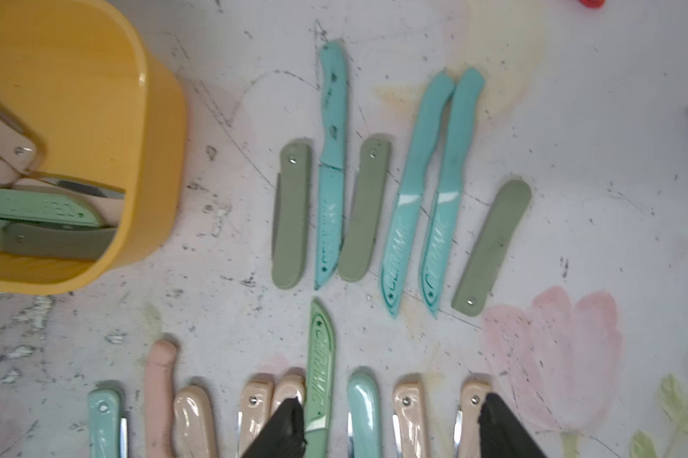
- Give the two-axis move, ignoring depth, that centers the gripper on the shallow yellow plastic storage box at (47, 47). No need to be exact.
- Move 26 cm left and 8 cm up.
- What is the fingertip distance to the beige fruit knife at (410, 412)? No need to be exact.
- Around 18 cm, I'd say.
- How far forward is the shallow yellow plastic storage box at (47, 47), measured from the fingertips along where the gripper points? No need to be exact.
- Estimated 22 cm.
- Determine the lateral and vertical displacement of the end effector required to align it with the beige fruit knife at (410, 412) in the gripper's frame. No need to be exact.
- You'd move 2 cm right and 14 cm down.
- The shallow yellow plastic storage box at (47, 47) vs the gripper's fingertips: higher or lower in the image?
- In the image, the shallow yellow plastic storage box at (47, 47) appears higher than the gripper's fingertips.
